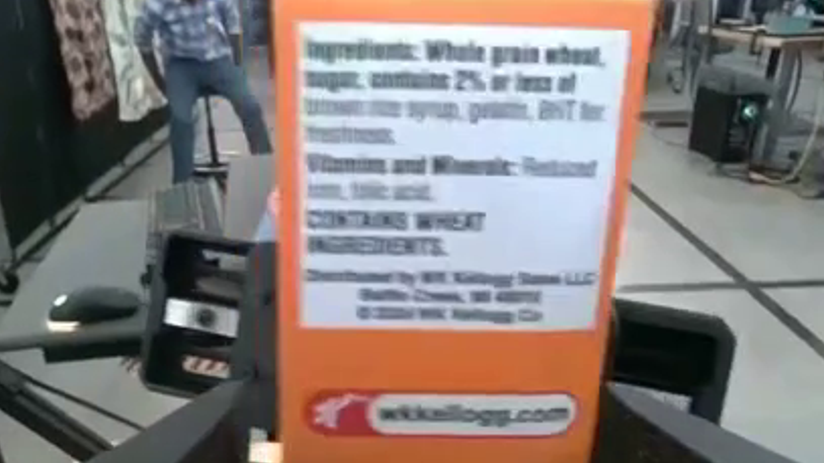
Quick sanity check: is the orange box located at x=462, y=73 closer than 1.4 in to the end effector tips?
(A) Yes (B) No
(B) No
